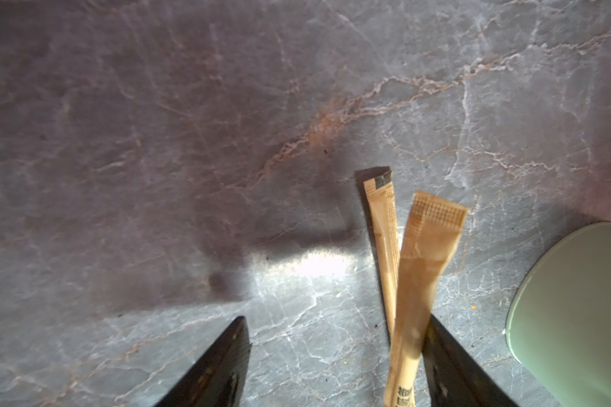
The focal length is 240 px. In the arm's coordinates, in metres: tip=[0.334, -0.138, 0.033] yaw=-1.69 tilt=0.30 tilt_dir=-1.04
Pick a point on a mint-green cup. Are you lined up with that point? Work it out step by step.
Mint-green cup: pixel (596, 319)
Where the gripper would land: (323, 290)
Error right in the picture ≈ 0.126 m
Error up in the picture ≈ -0.014 m
Picture right, in the arm's axes = (cos(yaw), sin(yaw)) = (cos(-1.69), sin(-1.69)) = (-0.119, -0.993)
Picture up, in the arm's axes = (-sin(yaw), cos(yaw)) = (0.993, -0.119)
Move = error right * picture right + error up * picture up = 0.126 * (-0.119, -0.993) + (-0.014) * (0.993, -0.119) = (-0.029, -0.123) m
Goal = tip + move = (0.334, -0.138) + (-0.029, -0.123) = (0.305, -0.261) m
Length of the move = sqrt((-0.029)^2 + (-0.123)^2) = 0.126 m
Lined up (within 0.02 m)? 0.126 >= 0.02, so no
